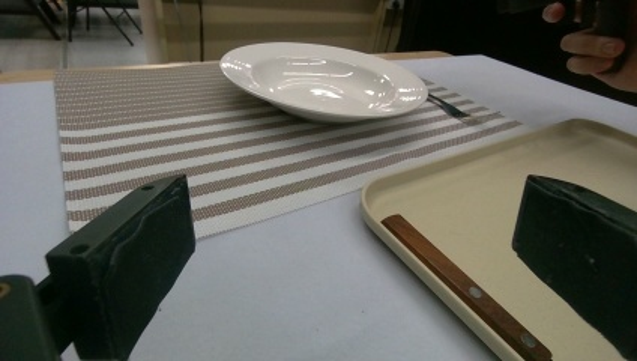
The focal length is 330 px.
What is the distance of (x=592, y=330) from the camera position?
0.17 m

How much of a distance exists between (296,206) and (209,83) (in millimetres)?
227

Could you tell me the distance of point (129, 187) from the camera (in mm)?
206

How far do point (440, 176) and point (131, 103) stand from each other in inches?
11.20

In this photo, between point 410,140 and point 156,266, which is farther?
point 410,140

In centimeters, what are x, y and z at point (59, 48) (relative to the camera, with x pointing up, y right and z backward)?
(97.8, -192.3, -239.9)

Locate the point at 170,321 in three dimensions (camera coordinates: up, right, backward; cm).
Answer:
(-6.2, -6.5, -14.3)

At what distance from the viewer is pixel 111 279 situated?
57 millimetres

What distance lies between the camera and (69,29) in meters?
2.67

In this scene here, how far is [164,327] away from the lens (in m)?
0.14

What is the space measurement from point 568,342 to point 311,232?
14.0 centimetres

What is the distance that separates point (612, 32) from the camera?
1.029 ft

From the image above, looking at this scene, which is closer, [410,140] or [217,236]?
[217,236]

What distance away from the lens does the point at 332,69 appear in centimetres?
40.7

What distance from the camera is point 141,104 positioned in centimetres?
30.2

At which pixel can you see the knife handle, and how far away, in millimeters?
(464, 289), 160 millimeters

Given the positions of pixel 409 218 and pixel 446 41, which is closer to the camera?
pixel 409 218

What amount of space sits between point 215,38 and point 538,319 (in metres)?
1.59
